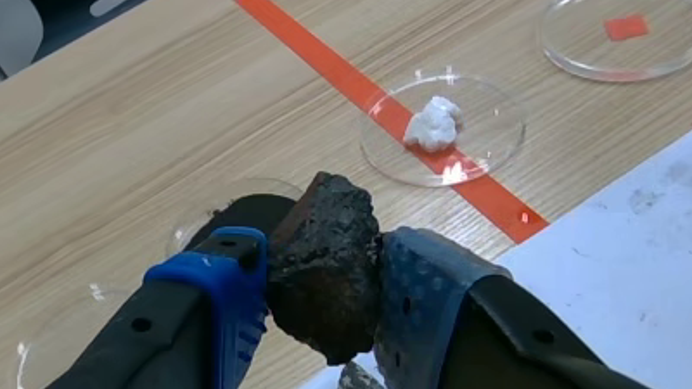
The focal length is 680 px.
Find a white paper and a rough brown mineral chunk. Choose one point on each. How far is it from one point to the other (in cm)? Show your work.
White paper: pixel (666, 270), depth ≈ 30.2 cm
Rough brown mineral chunk: pixel (326, 248), depth ≈ 12.6 cm
Gap in the image plane ≈ 17.4 cm
Depth gap = 30.2 − 12.6 = 17.6 cm
Total distance = √(gap in the image plane² + depth gap²) = √(17.4² + 17.6²) = 24.7 cm
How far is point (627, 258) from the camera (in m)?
0.31
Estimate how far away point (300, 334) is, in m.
0.13
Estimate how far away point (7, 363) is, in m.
0.37
